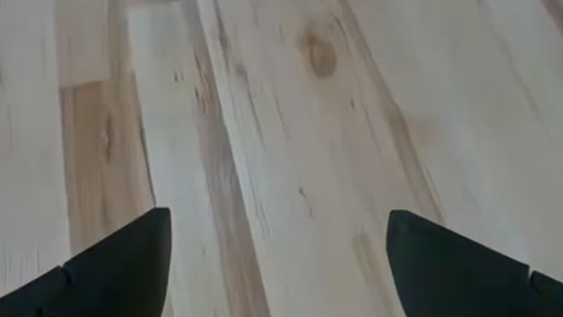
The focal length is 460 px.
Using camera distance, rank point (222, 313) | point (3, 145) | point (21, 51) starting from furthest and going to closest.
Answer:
point (21, 51)
point (3, 145)
point (222, 313)

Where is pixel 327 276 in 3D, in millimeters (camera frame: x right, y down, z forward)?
(22, 57, 223)

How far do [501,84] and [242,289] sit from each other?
0.634 ft

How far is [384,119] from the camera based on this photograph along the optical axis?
0.863 ft

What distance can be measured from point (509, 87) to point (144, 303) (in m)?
0.261

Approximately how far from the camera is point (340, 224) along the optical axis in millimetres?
235

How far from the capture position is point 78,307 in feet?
0.202

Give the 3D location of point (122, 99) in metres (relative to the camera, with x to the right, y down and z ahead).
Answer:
(-0.089, -0.033, 0.249)

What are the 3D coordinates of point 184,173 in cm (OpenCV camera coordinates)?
(-5.1, 0.8, 23.6)

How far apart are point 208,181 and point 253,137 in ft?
0.115

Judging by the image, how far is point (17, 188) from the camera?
22.2 centimetres

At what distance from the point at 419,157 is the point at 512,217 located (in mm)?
55

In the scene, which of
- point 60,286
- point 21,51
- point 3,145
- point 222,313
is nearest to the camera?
point 60,286

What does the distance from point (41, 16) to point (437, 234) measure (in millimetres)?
267

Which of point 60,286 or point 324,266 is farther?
point 324,266

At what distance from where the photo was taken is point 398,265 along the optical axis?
103 millimetres

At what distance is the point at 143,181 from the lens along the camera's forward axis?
23.2 centimetres

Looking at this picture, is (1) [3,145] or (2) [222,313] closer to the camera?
(2) [222,313]

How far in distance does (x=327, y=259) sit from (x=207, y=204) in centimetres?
6.5

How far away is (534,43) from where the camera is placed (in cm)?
29.8

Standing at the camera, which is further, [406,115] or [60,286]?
[406,115]

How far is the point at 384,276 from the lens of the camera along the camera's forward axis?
0.227 meters

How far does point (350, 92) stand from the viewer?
0.268 metres
